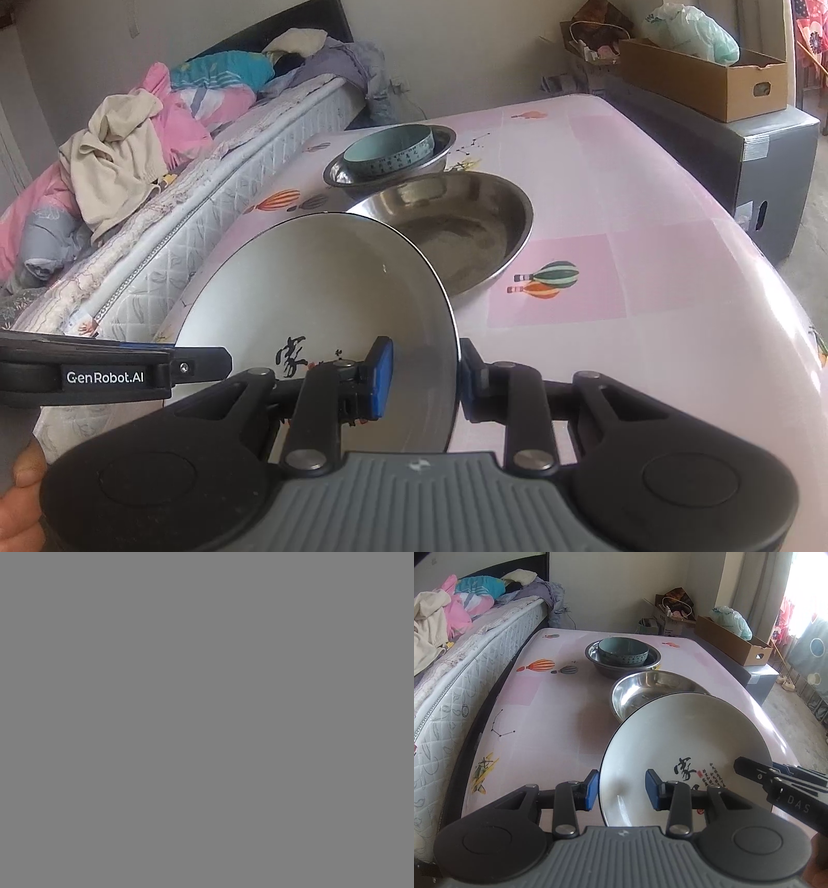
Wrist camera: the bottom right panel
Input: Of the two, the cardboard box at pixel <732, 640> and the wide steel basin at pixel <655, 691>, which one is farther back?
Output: The cardboard box
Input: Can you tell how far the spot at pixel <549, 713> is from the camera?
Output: Around 0.319 meters
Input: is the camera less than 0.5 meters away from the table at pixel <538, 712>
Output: Yes
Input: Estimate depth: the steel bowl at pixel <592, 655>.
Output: Around 0.401 meters
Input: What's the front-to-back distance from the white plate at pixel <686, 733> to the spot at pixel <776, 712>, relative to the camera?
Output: Around 1.064 meters
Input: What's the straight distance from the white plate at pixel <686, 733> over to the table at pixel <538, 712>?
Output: Around 0.251 meters
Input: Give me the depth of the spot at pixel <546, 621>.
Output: Around 1.468 meters
